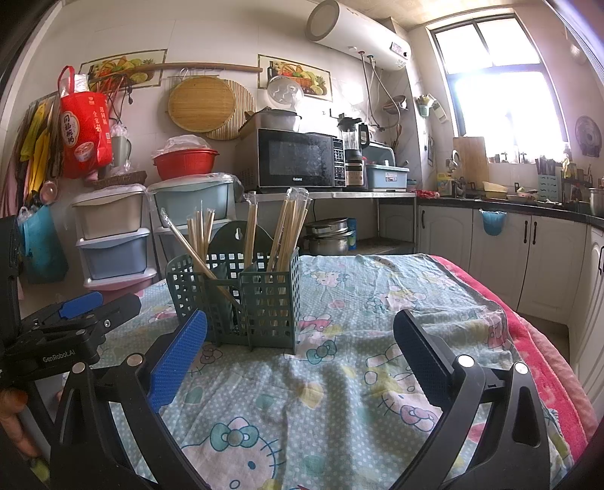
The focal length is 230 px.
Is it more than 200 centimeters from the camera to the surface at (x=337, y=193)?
no
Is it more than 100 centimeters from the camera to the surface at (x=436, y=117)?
yes
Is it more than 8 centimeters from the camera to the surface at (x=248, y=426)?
yes
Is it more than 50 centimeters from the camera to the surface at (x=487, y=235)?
yes
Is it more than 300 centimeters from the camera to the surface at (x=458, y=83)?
no
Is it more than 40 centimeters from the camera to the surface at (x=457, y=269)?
yes
